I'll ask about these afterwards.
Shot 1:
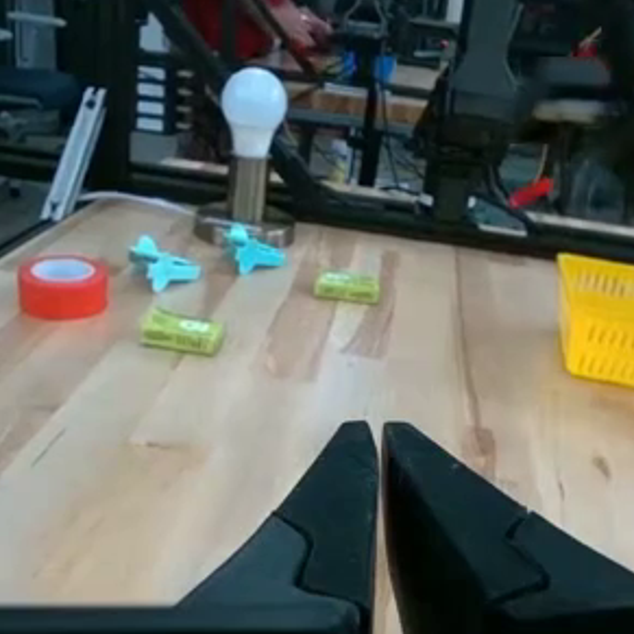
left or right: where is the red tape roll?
left
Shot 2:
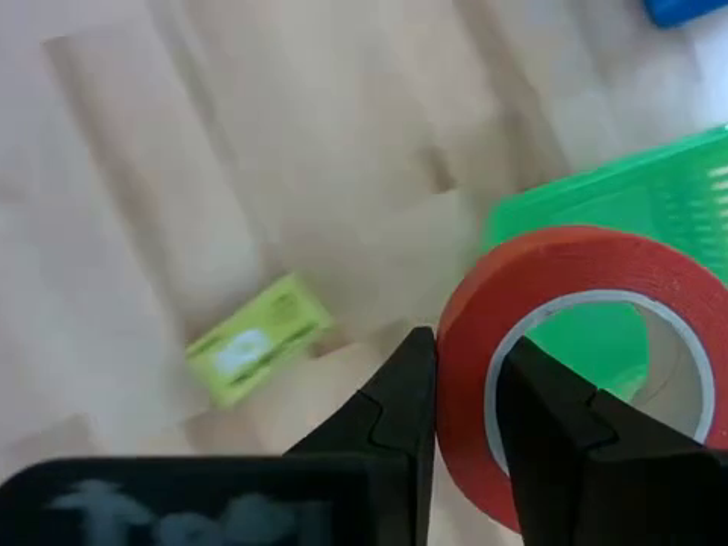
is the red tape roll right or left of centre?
right
